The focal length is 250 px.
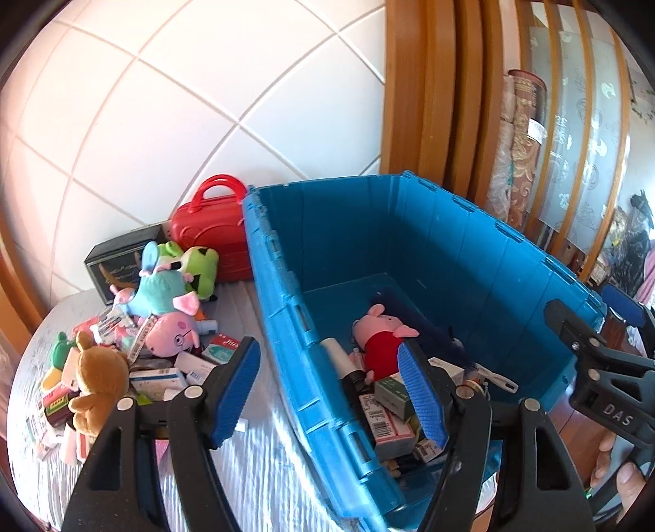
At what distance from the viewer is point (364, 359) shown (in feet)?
1.501

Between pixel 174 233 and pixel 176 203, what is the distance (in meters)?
0.154

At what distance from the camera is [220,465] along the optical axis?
0.301 metres

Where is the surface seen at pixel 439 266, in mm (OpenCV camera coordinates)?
(245, -23, 507)

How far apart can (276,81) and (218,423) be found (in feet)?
2.440

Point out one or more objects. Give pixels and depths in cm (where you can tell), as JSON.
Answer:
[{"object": "blue plastic crate", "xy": [471, 246], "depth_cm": 41.4}, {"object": "brown bear", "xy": [96, 379]}, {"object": "red toy case", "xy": [213, 231], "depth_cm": 56.0}, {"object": "white ribbed cover", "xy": [262, 471], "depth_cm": 30.4}, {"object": "black box", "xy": [117, 262], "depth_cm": 52.4}, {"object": "teal plush", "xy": [160, 289], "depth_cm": 40.1}]

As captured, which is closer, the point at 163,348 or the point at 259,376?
the point at 163,348

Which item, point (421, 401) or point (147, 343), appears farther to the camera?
point (147, 343)

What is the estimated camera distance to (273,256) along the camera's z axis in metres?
0.255

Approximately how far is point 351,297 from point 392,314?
0.124 metres

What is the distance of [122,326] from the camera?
43.2 centimetres

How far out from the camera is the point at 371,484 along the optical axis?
9.5 centimetres

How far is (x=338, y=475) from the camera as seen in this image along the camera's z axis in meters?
0.111

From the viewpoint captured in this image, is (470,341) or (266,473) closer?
(266,473)

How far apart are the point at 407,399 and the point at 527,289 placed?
0.847 feet

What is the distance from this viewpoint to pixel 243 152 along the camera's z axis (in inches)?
24.32

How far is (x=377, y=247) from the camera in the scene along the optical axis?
654 millimetres

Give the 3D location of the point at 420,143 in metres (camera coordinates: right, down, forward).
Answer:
(0.287, -0.409, 0.655)
